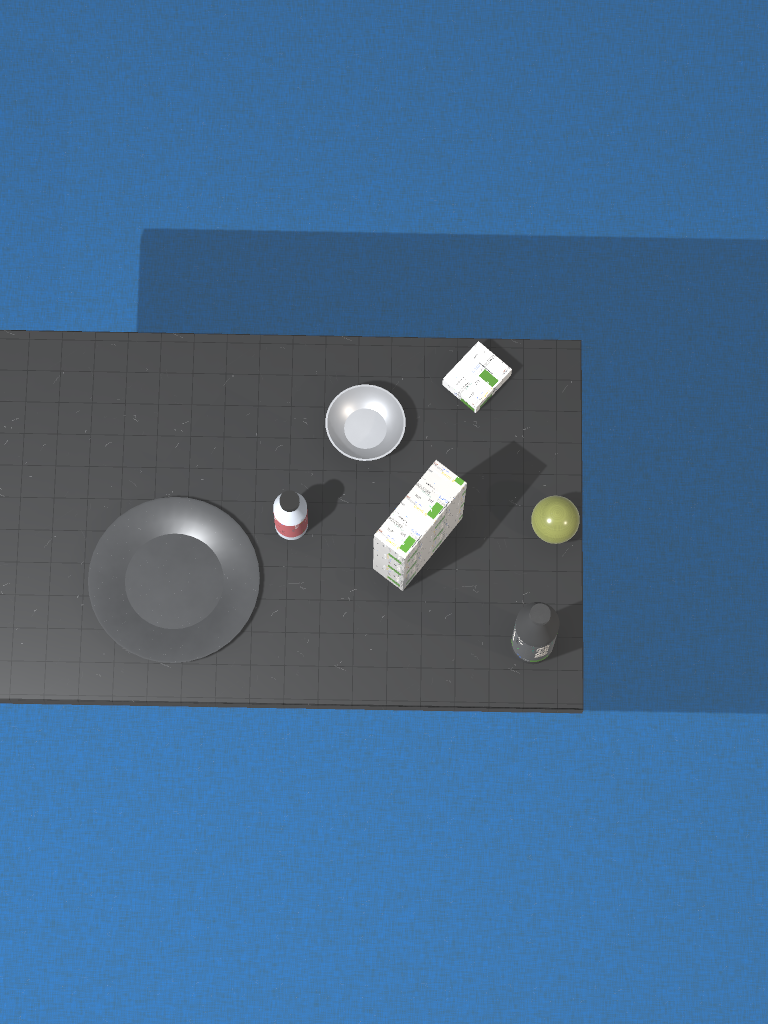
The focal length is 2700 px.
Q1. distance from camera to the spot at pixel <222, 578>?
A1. 13.5 feet

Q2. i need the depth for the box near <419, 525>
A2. 12.9 feet

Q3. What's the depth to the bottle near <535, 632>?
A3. 12.9 feet

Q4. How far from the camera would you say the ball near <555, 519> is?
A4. 13.3 feet

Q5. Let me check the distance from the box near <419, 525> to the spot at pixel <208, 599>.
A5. 1.2 feet

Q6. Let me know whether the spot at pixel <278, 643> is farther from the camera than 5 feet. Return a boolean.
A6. True

